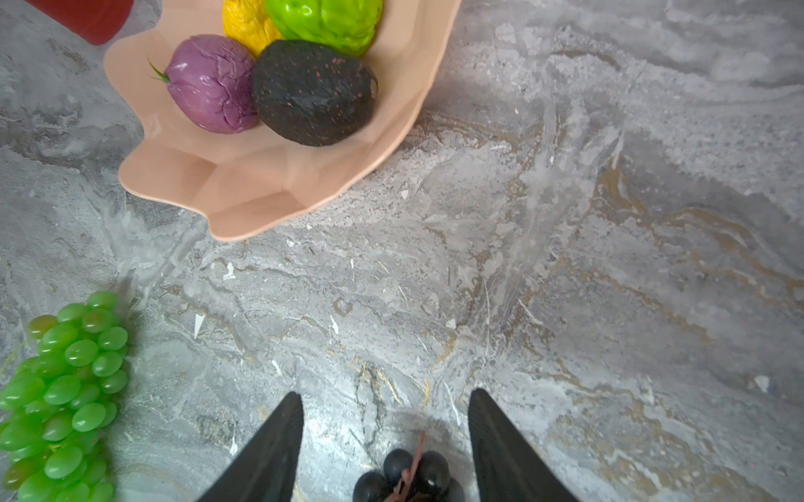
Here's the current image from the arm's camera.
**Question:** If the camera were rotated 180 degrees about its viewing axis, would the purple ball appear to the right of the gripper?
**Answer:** yes

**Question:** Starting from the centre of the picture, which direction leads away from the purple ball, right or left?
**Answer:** right

